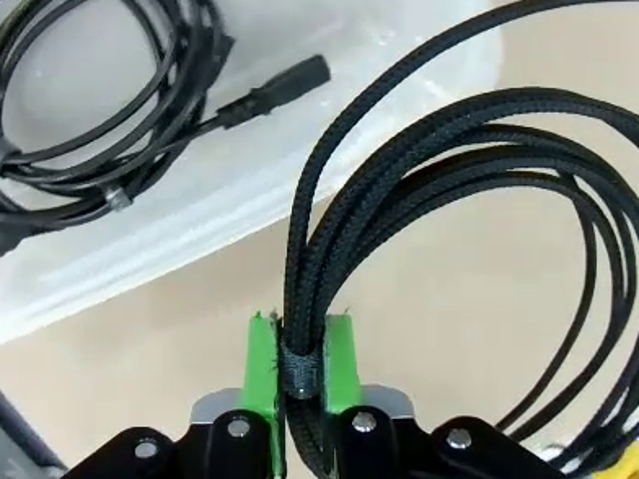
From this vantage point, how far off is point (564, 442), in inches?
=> 19.8
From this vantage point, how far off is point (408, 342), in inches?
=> 17.1
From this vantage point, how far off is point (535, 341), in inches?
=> 17.6
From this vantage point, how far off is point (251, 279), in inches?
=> 15.6
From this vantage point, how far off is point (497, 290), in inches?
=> 16.6
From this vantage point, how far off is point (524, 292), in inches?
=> 16.7
